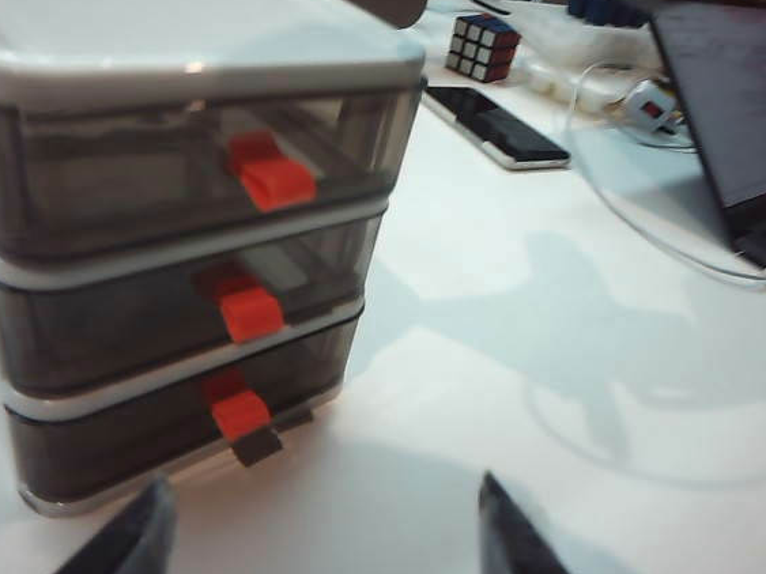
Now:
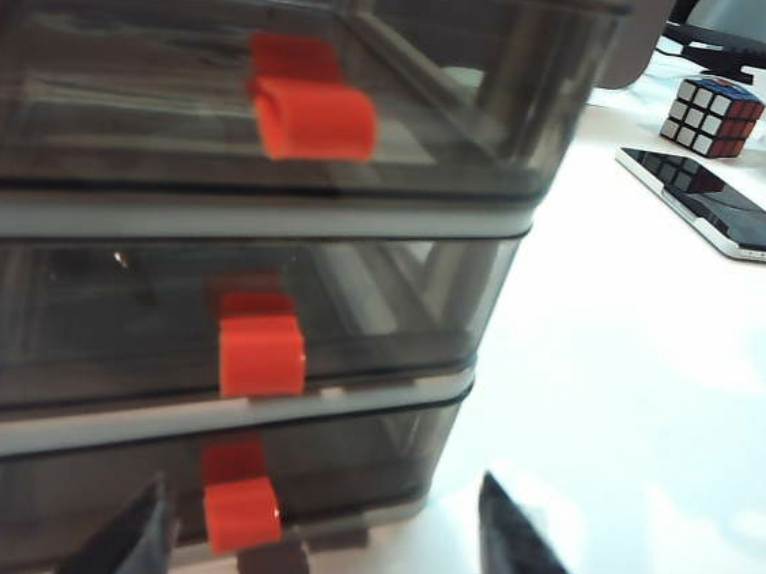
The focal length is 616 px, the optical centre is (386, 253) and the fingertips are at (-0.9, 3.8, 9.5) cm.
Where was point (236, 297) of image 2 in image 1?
[223, 283]
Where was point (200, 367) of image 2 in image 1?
[205, 331]
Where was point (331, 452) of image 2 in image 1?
[284, 365]
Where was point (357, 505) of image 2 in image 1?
[301, 396]
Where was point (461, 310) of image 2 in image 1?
[350, 261]
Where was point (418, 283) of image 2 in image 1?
[317, 249]
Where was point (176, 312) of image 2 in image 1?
[172, 300]
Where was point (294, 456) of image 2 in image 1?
[263, 373]
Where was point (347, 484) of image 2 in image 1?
[294, 385]
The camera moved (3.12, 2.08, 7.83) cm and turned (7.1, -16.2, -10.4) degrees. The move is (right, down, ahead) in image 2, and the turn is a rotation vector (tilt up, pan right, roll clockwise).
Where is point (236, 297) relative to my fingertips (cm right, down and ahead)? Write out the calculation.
Same point in image 1: (223, 283)
Lens distortion: small
Without the rotation = (223, 283) rotated by (-7.1, 16.2, 10.4) degrees = (390, 344)
Shift in x = 390 − 236 = 154 px
Pixels from centre = 390 − 386 = 4 px
Depth = (focal length × move right − pixels from centre × move ahead) / shift = (616 × 3.12 − 4 × 7.83) / 154 = (1921.92 − 31.32) / 154 = 1890.6 / 154 = 12.3 cm
Right of the camera = (x − centre x) × depth / focal length = (236 − 386) × 12.3 / 616 = -3.0 cm
Down from the camera = (y − centre y) × depth / focal length = (297 − 253) × 12.3 / 616 = 0.9 cm
Offset = (right, down, depth) − fingertips = (-3.0, 0.9, 12.3) − (-0.9, 3.8, 9.5) = (-2.1, -2.9, 2.8) cm
Between the fingers? no
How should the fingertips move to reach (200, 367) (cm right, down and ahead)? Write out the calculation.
Same point in image 1: (205, 331)
Lens distortion: small
Without the rotation = (205, 331) rotated by (-7.1, 16.2, 10.4) degrees = (364, 387)
Shift in x = 364 − 200 = 164 px
Pixels from centre = 364 − 386 = -22 px
Depth = (focal length × move right − pixels from centre × move ahead) / shift = (616 × 3.12 − (-22) × 7.83) / 164 = (1921.92 − (-172.26)) / 164 = 2094.18 / 164 = 12.8 cm
Right of the camera = (x − centre x) × depth / focal length = (200 − 386) × 12.8 / 616 = -3.9 cm
Down from the camera = (y − centre y) × depth / focal length = (367 − 253) × 12.8 / 616 = 2.4 cm
Offset = (right, down, depth) − fingertips = (-3.9, 2.4, 12.8) − (-0.9, 3.8, 9.5) = (-3.0, -1.4, 3.3) cm
Between the fingers? no
